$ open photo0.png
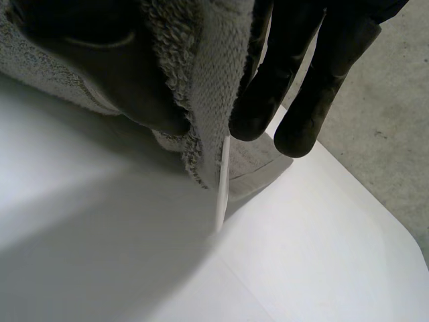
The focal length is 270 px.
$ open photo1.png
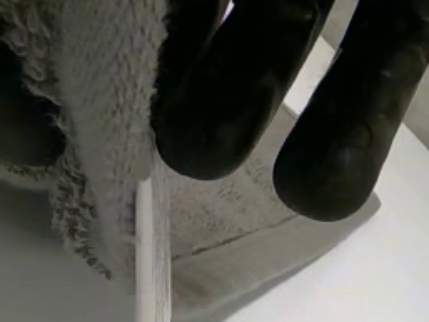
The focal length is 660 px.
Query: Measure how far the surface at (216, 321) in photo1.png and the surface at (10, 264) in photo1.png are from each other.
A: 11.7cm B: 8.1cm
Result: B
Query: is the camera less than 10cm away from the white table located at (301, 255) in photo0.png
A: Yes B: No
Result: B
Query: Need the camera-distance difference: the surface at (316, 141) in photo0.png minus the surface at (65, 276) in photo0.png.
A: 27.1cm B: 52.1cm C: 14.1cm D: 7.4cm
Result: B
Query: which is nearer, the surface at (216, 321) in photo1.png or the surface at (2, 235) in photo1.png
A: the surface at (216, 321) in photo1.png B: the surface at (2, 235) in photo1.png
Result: B
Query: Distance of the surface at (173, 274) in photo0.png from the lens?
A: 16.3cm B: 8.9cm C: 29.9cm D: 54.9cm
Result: A
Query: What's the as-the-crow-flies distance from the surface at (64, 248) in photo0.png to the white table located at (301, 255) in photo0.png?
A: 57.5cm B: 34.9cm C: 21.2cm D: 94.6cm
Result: C
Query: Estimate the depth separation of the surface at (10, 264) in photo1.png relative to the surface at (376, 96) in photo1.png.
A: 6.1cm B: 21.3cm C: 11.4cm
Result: A
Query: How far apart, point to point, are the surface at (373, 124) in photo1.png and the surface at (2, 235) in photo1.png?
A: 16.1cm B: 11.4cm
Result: B
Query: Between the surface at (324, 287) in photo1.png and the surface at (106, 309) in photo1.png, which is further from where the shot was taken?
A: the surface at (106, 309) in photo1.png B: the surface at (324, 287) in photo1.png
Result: B
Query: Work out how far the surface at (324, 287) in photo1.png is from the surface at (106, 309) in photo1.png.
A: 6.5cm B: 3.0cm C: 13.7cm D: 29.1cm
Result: C
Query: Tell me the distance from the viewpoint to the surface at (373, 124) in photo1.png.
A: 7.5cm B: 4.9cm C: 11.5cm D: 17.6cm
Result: C
